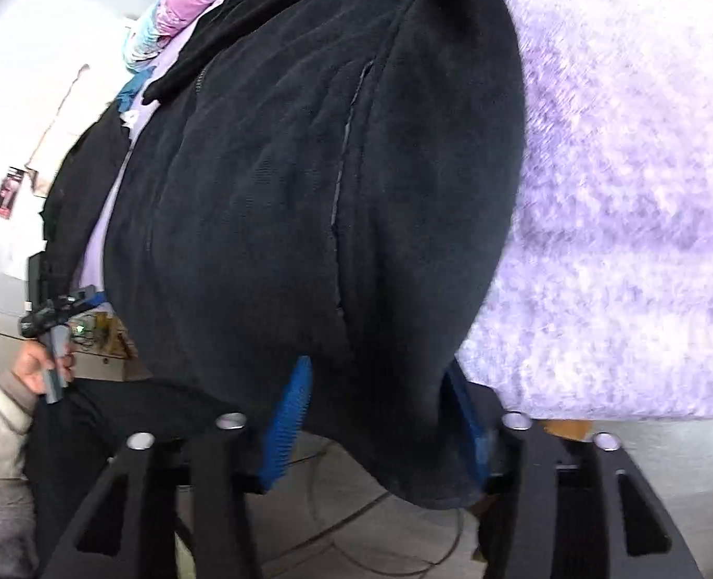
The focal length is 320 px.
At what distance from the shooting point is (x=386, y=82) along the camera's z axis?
88mm

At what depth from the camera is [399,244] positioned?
88 mm

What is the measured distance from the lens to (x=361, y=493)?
54.8cm

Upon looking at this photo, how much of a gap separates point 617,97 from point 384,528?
68.3cm

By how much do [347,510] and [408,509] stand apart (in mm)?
139

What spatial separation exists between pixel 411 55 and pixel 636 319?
0.358ft

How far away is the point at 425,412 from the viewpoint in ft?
0.323

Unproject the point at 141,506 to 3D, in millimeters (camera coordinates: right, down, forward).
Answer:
(-47, 47, 47)

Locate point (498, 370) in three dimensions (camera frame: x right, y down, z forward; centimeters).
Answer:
(4.8, 2.7, 10.0)

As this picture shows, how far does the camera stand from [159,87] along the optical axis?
1.031 feet

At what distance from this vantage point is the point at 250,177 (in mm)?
125

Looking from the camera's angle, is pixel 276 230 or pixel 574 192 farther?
pixel 276 230

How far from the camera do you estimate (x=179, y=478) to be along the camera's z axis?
67mm

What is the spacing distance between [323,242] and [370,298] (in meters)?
0.023

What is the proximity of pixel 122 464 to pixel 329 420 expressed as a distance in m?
0.090

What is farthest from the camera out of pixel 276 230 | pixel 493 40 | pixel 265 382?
pixel 265 382

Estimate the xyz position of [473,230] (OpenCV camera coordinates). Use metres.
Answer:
(0.030, -0.015, 0.080)

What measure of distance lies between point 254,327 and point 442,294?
0.086 metres

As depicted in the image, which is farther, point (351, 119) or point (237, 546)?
point (351, 119)

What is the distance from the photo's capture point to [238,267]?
131 millimetres

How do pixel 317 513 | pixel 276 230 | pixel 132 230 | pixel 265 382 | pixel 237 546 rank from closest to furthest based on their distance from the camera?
pixel 237 546
pixel 276 230
pixel 265 382
pixel 132 230
pixel 317 513

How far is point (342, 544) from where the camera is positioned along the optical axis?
1.774 ft

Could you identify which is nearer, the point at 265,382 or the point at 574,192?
the point at 574,192
